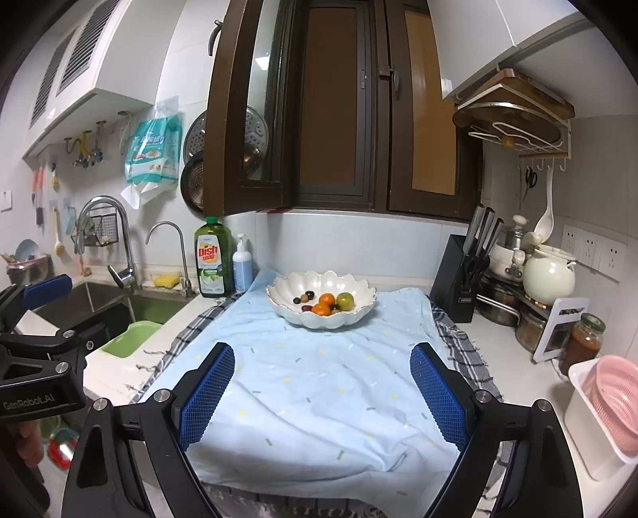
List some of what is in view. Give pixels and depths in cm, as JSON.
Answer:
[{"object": "bowl", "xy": [351, 317], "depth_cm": 52.9}, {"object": "knife block", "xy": [463, 275], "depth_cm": 56.3}, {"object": "open cabinet door", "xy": [239, 132], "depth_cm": 44.0}, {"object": "oranges", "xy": [327, 299], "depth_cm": 63.8}]

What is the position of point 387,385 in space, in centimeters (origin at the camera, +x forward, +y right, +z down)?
(39.1, 11.3, 19.5)

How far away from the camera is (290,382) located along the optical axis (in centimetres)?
39.6

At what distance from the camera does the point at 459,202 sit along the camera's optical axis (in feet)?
2.430

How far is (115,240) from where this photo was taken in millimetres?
766

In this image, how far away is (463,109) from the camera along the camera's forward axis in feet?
1.597

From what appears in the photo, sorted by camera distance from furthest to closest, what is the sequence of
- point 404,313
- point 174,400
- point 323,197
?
1. point 323,197
2. point 404,313
3. point 174,400

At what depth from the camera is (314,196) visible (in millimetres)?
847

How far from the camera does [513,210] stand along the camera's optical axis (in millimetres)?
626

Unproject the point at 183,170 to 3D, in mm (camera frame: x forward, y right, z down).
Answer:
(661, -456, -339)

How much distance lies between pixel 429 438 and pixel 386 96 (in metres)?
0.903

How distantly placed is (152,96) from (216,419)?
3.439 ft

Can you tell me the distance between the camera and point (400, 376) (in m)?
0.410

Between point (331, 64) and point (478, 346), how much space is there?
3.415 feet

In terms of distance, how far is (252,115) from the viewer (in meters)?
0.606

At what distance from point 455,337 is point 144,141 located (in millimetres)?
1152

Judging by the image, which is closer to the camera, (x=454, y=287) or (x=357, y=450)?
(x=357, y=450)

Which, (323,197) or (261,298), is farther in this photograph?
(323,197)
